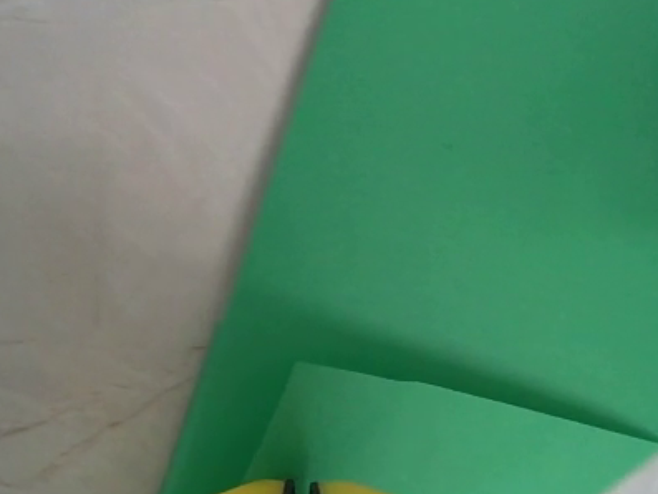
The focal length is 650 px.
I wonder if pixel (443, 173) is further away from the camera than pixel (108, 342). yep
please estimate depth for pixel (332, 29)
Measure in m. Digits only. 0.113
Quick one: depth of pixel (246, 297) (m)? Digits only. 0.108
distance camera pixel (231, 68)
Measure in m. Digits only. 0.106
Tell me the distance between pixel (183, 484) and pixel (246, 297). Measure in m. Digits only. 0.033
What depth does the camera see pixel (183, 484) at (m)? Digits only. 0.105
